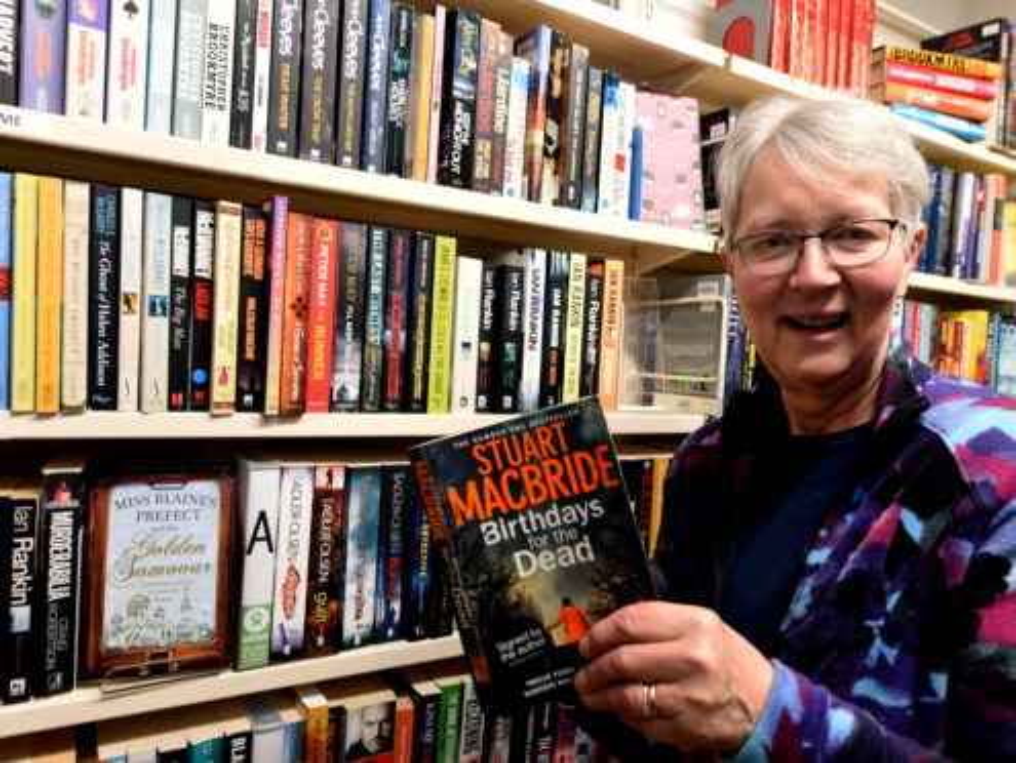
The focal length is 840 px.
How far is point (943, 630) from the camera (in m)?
0.541
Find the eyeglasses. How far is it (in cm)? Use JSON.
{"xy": [832, 243], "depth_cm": 64.0}
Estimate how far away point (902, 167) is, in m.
0.644
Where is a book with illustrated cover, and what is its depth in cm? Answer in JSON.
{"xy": [532, 546], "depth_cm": 56.6}
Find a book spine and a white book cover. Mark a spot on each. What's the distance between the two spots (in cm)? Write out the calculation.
Book spine: pixel (23, 292), depth ≈ 70.5 cm
White book cover: pixel (74, 298), depth ≈ 72.3 cm
Offset across the image ≈ 3.3 cm
Depth offset = 72.3 − 70.5 = 1.8 cm
Straight-line distance = √(offset across the image² + depth offset²) = √(3.3² + 1.8²) = 3.8 cm
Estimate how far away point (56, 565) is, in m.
0.727
